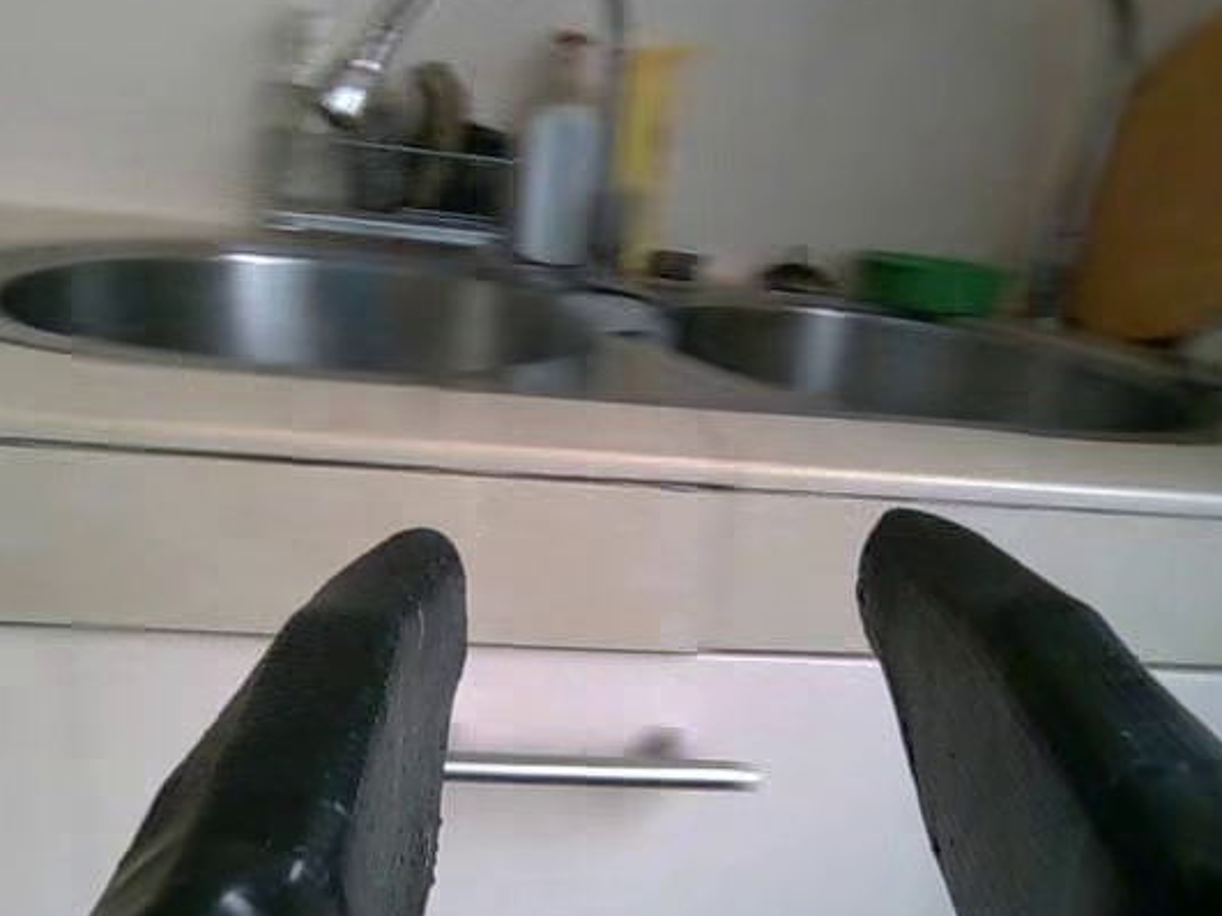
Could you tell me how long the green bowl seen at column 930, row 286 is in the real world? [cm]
13 cm
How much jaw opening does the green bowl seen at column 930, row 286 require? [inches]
2 in
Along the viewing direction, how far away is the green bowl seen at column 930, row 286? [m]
0.83 m
